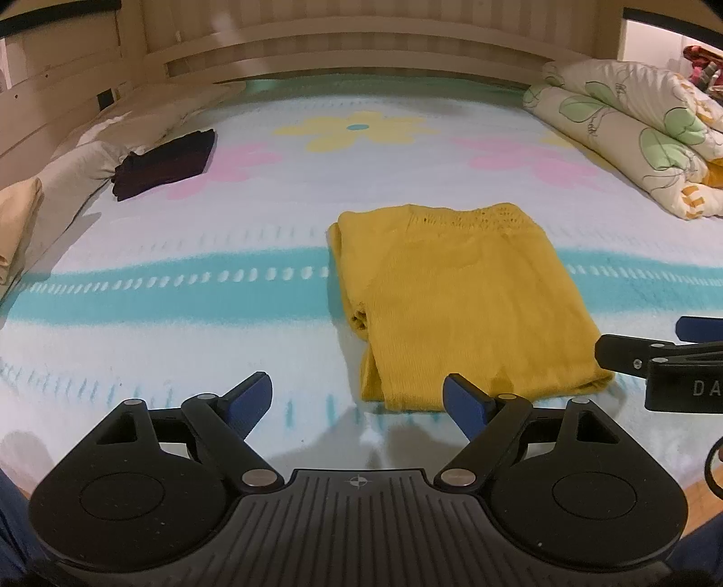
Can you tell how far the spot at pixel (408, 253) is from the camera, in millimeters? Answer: Roughly 301 millimeters from the viewpoint.
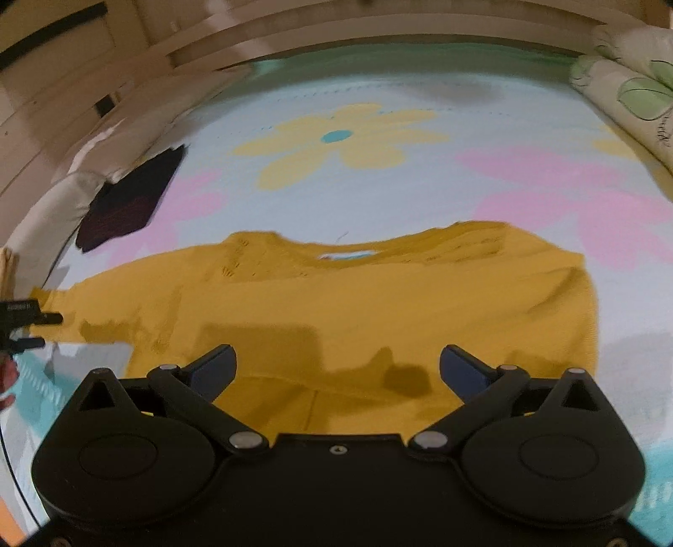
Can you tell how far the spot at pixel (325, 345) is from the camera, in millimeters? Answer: Roughly 227 millimeters from the viewpoint.
